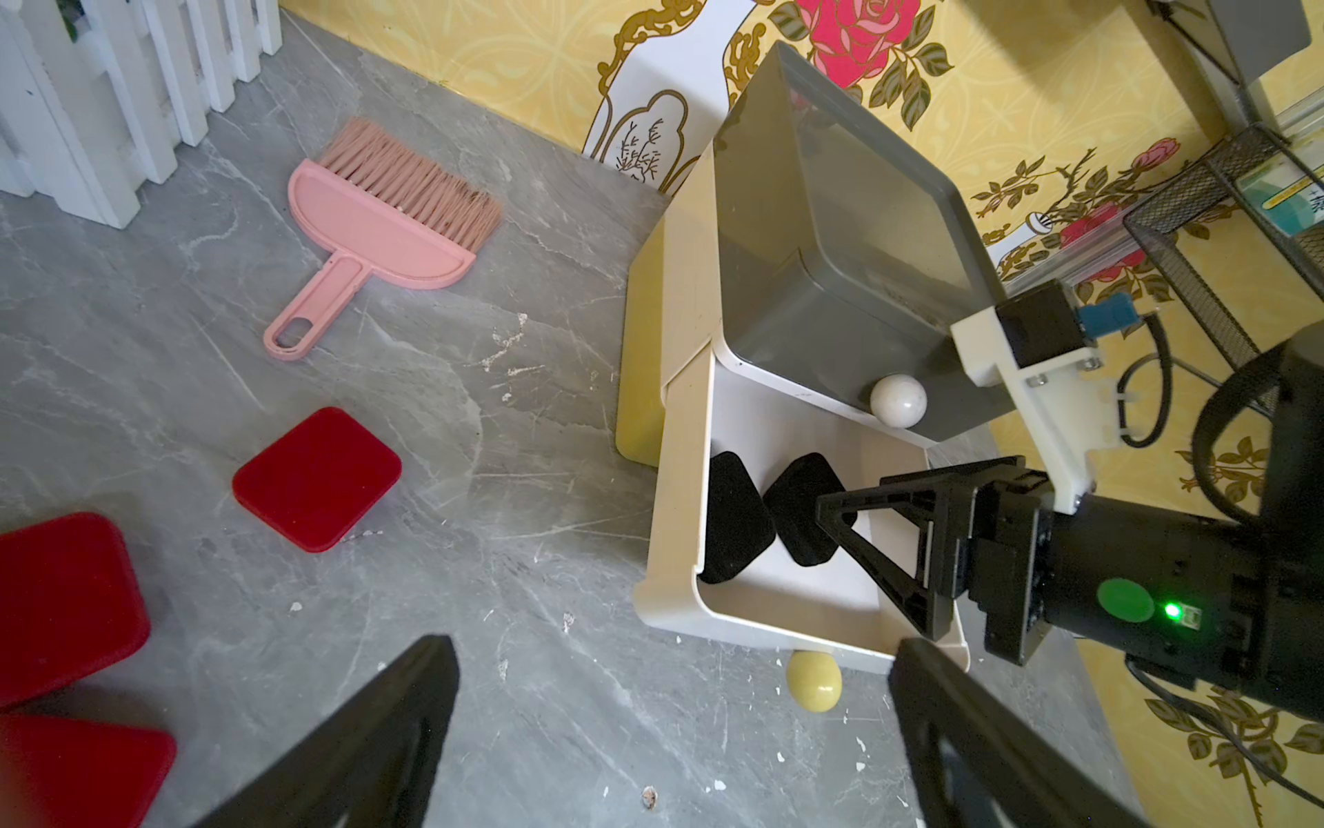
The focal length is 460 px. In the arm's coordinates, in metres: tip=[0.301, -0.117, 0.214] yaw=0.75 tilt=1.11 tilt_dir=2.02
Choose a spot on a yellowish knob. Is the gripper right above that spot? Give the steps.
Yellowish knob: pixel (811, 671)
Spot straight below the gripper: (467, 689)
Gap right in the image ~ 0.149 m
Gap up in the image ~ 0.007 m
Image right, in the arm's axes = (cos(yaw), sin(yaw)) = (cos(0.75), sin(0.75)) = (0.732, 0.682)
Image up, in the arm's axes = (-sin(yaw), cos(yaw)) = (-0.682, 0.732)
Move = gap right * image right + gap up * image up = 0.149 * (0.732, 0.682) + 0.007 * (-0.682, 0.732) = (0.104, 0.107) m
New position = tip + move = (0.301, -0.117) + (0.104, 0.107) = (0.405, -0.010) m
Distance to move = sqrt(0.104**2 + 0.107**2) = 0.149 m
Lined up (within 0.02 m)? 0.149 >= 0.02, so no
